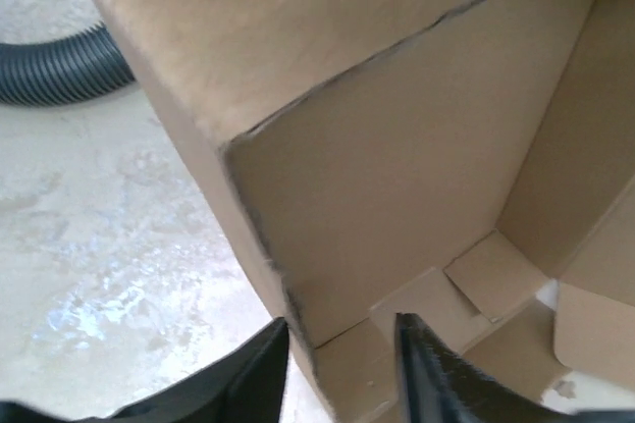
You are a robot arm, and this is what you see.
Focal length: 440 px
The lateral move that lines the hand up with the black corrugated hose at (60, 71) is 233 mm left.
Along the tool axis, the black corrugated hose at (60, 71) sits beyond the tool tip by 246 mm.
